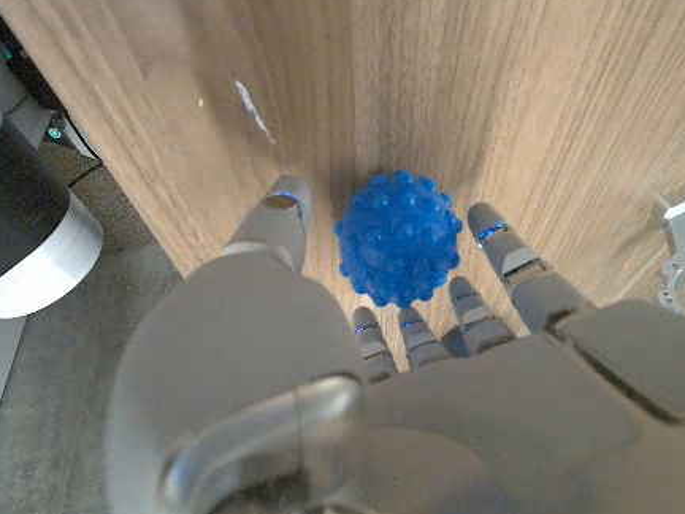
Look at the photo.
sensor-to-spot at <267, 62> distance (millimetres)	134
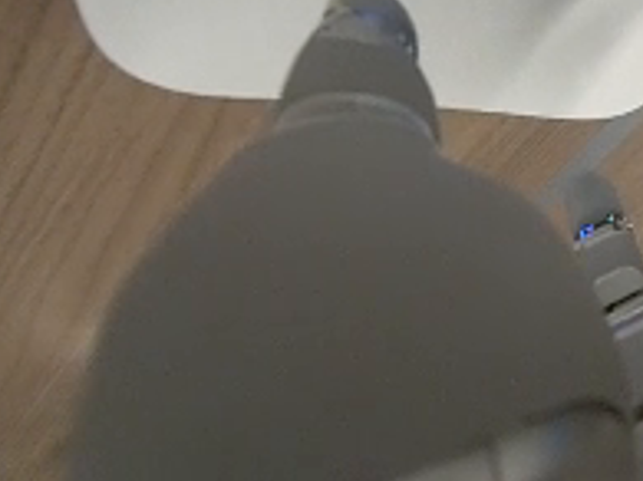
sensor-to-spot at <93, 324> distance (millimetres)	359
